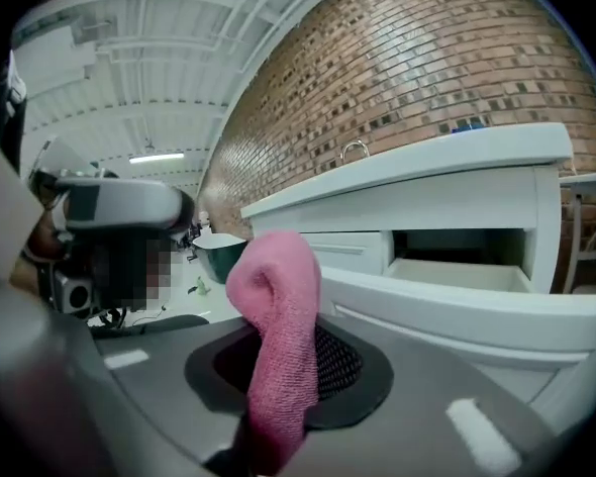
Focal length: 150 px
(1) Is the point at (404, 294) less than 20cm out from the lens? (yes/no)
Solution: Yes.
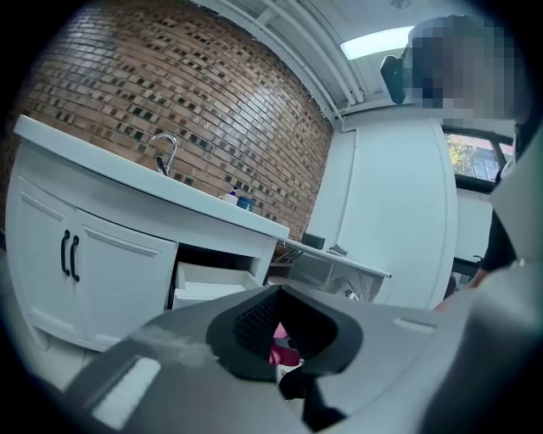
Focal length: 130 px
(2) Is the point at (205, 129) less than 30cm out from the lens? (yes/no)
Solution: No.
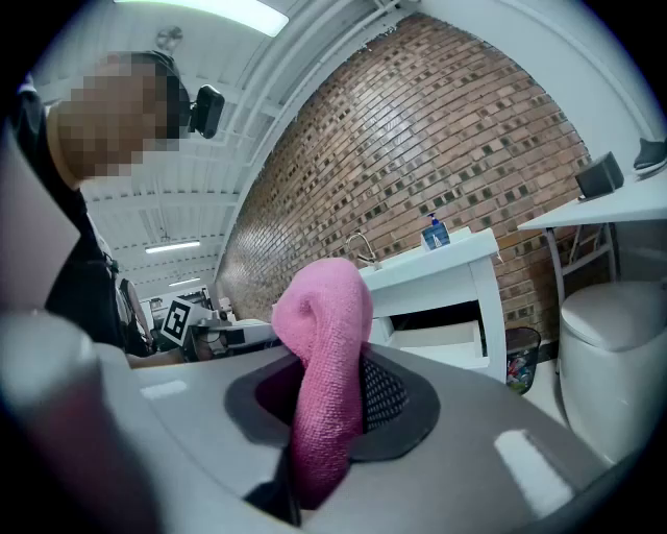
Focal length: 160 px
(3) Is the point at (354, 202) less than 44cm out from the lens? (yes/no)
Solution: No.
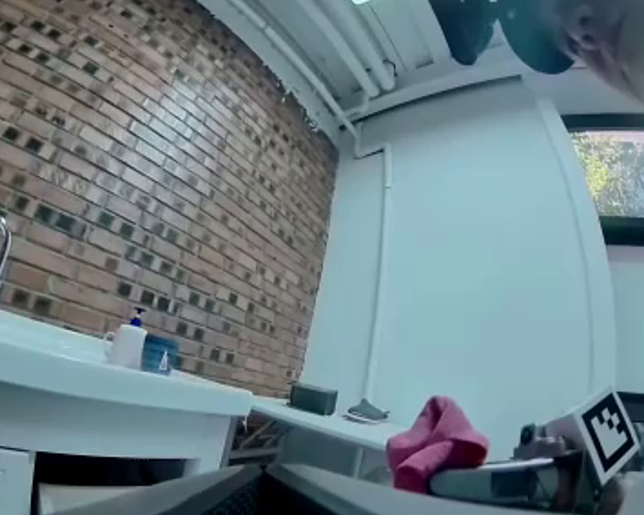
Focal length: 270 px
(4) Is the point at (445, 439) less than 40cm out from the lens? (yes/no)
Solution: Yes.
